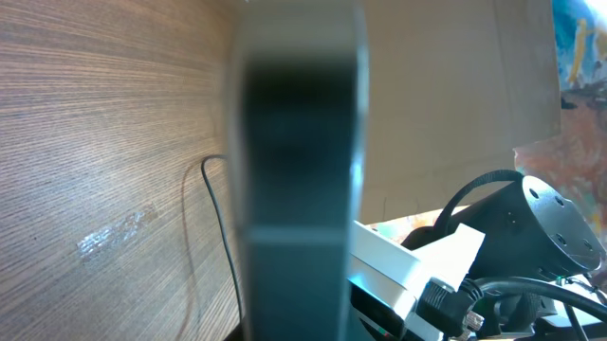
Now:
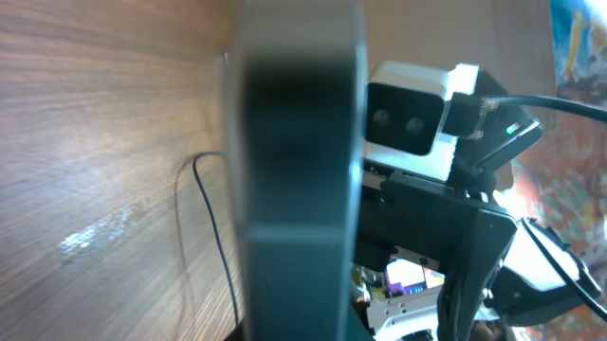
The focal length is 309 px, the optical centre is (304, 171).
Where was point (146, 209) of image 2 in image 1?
[158, 211]
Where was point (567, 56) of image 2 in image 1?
[572, 62]
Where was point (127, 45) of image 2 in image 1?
[141, 55]
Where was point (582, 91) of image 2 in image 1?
[588, 97]
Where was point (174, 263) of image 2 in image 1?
[183, 264]
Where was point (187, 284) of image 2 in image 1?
[194, 285]
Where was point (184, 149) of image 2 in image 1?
[193, 153]
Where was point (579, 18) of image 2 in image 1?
[584, 25]
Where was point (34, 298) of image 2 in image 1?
[56, 293]
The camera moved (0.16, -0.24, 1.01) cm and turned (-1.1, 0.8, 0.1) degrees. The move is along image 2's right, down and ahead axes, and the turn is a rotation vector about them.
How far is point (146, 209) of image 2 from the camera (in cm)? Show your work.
In image 1: (158, 211)
Lens distortion: small
Without the rotation = (158, 211) rotated by (1.1, -0.8, -0.1) degrees = (153, 205)
Disparity in x = 153 − 146 = 7 px, too small to triangulate
Estimated depth ≈ 28.9 cm
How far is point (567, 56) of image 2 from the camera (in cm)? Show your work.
In image 1: (572, 62)
Lens distortion: small
Without the rotation = (572, 62) rotated by (1.1, -0.8, -0.1) degrees = (566, 56)
Disparity in x = 566 − 567 = -1 px, too small to triangulate
Estimated depth ≈ 226.5 cm
